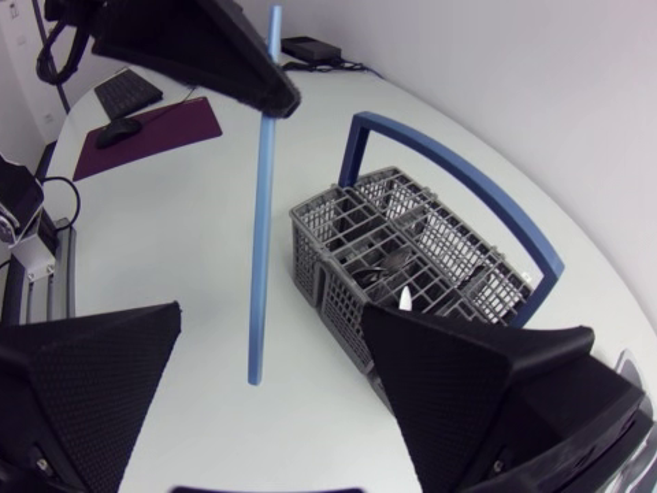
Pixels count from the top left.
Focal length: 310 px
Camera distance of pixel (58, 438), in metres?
0.032

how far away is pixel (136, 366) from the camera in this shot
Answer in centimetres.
6.5

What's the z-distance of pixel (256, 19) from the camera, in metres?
1.382

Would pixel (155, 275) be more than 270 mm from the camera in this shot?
yes

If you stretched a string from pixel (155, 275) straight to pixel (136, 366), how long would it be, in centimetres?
35.1

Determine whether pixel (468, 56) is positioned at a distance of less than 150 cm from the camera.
yes

